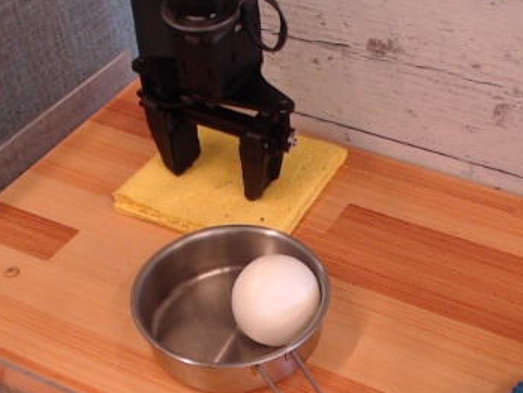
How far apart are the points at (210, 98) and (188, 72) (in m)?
0.018
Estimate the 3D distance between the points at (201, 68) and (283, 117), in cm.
5.2
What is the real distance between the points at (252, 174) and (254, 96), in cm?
4.7
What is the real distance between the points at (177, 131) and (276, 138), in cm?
7.3
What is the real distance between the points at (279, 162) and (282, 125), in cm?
4.1
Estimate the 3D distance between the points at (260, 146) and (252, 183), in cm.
3.1
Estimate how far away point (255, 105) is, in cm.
49.9
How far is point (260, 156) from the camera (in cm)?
51.4
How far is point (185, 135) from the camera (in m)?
0.558
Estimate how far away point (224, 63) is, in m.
0.493
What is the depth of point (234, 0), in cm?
48.7
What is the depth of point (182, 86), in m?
0.512
